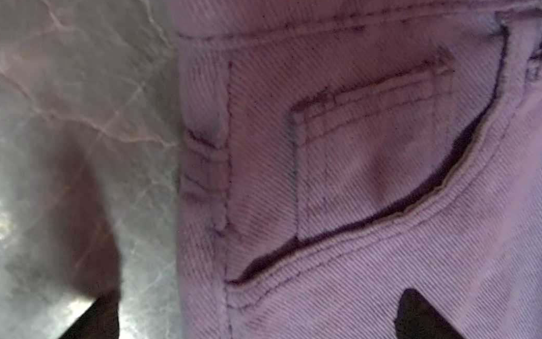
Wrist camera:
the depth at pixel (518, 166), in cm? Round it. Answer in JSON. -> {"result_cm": 13}
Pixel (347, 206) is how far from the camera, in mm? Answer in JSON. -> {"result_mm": 117}
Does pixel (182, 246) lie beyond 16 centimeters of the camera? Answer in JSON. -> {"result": false}
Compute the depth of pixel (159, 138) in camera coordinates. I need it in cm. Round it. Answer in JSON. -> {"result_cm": 9}
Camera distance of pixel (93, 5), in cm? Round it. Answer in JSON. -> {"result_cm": 7}
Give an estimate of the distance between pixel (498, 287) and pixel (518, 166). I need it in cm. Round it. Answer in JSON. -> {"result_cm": 5}
